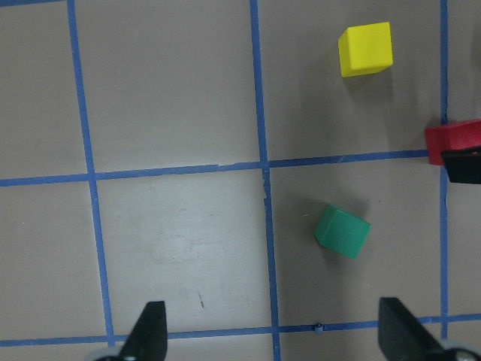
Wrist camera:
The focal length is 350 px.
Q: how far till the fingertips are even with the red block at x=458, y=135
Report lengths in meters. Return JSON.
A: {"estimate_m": 0.269}
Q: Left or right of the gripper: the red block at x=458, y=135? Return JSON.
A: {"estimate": "right"}
